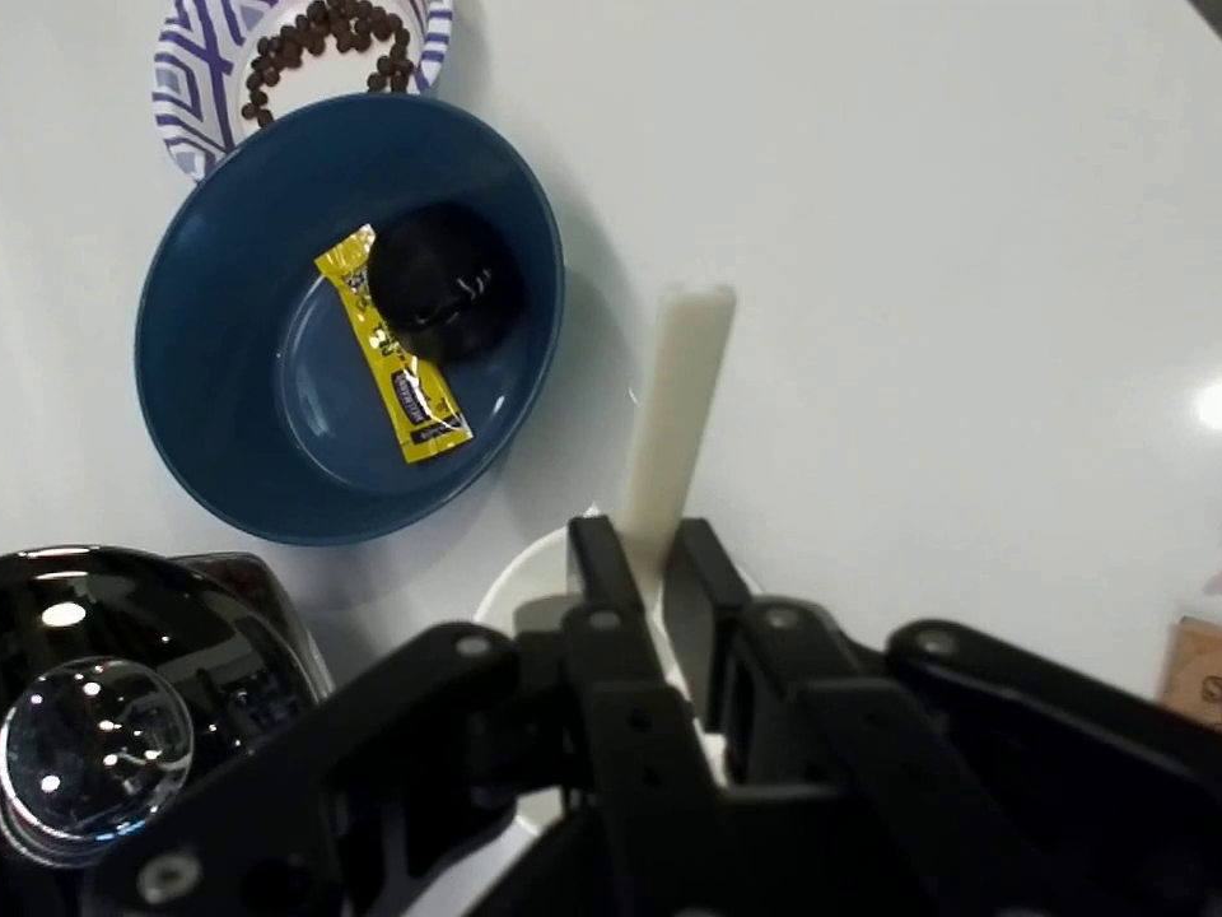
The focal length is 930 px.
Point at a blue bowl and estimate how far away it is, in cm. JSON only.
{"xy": [270, 428], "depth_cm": 41.5}
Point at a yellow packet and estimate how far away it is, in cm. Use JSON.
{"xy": [428, 422], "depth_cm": 39.1}
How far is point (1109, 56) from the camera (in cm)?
33.8
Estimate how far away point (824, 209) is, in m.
0.36
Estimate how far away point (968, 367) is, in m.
0.33
